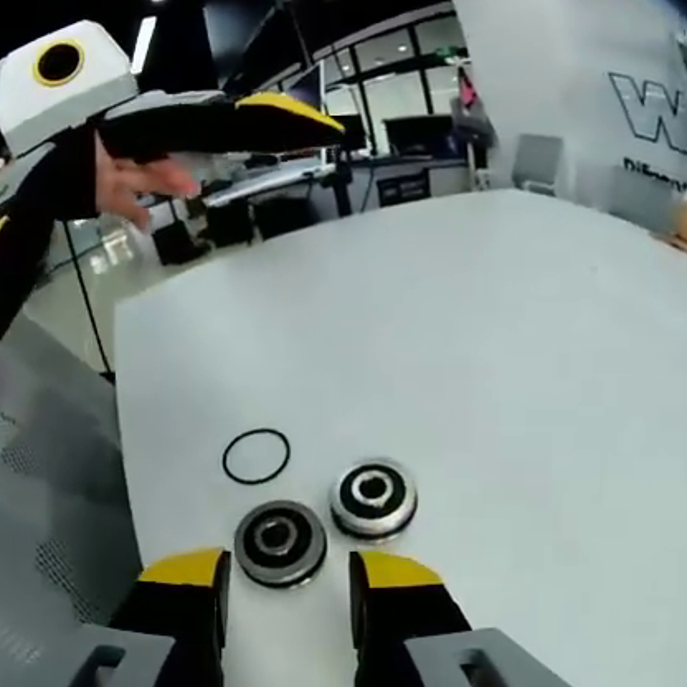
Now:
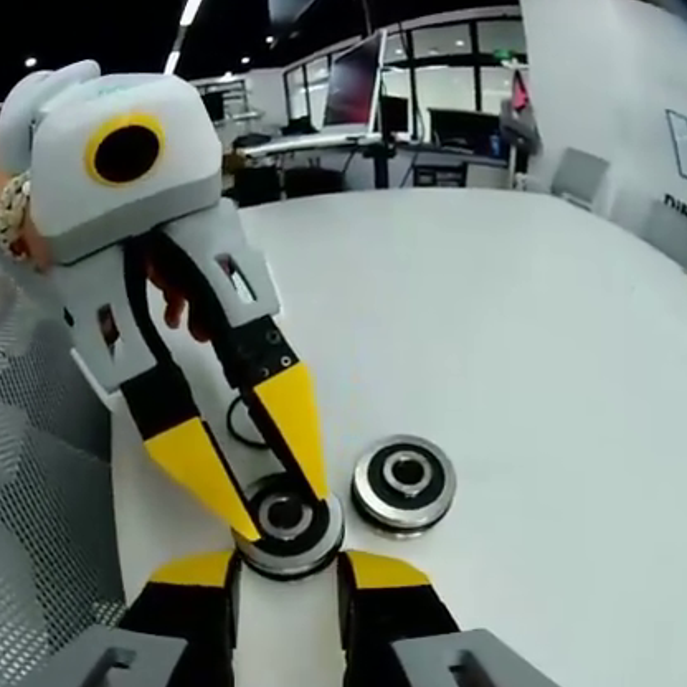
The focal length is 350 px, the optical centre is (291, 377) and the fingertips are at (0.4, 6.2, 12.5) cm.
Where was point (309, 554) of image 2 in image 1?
[298, 564]
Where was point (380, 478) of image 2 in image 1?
[350, 495]
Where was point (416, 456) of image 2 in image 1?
[379, 474]
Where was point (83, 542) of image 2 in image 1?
[114, 582]
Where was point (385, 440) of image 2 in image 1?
[354, 463]
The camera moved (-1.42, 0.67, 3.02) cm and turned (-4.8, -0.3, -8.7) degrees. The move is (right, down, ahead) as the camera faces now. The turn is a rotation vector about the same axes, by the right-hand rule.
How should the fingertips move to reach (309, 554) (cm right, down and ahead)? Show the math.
Same point in image 1: (298, 564)
Lens distortion: too large to triangulate
Depth by eye ≈ 11.0 cm
Right of the camera ≈ 0.6 cm
Down from the camera ≈ 6.1 cm
From the fingertips = (right, down, depth) - fingertips = (0.6, 6.1, 11.0) - (0.4, 6.2, 12.5) = (0.2, -0.1, -1.5) cm
Would the fingertips close on that exact spot? yes
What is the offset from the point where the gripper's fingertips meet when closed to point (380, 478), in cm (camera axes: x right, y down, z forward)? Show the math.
Same point in image 1: (350, 495)
Lens distortion: small
Without the rotation = (350, 495) rotated by (4.8, 0.3, 8.7) degrees = (334, 471)
Shift in x = 334 - 380 = -46 px
Pixels from centre = 334 - 291 = 43 px
Depth = (focal length · move right - pixels from centre · move ahead) / shift = (350 · (-1.42) - 43 · 3.02) / (-46) = (-497 - 129.86) / (-46) = -626.86 / (-46) = 13.6 cm
Right of the camera ≈ 3.7 cm
Down from the camera ≈ 4.1 cm
From the fingertips = (right, down, depth) - fingertips = (3.7, 4.1, 13.6) - (0.4, 6.2, 12.5) = (3.3, -2.1, 1.1) cm
Would the fingertips close on that exact spot? no
